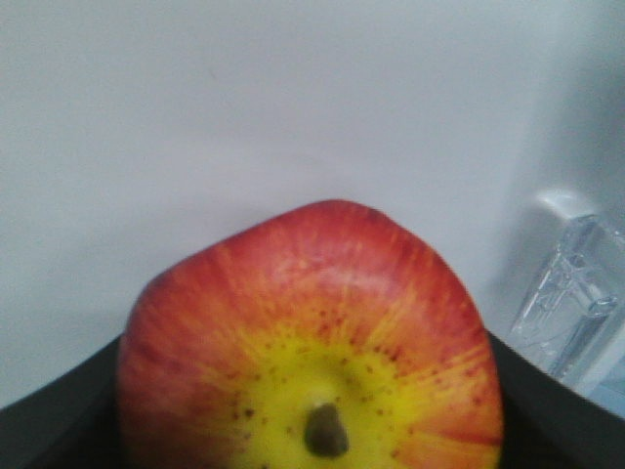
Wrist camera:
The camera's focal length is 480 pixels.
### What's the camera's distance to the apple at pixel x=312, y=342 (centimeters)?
8 centimeters

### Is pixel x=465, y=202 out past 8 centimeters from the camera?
Yep

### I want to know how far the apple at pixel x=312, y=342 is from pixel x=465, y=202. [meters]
0.09 meters

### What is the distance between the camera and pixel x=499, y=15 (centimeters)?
12 centimeters

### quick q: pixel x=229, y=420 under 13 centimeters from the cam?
Yep

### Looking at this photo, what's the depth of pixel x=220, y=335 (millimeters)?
69 millimeters

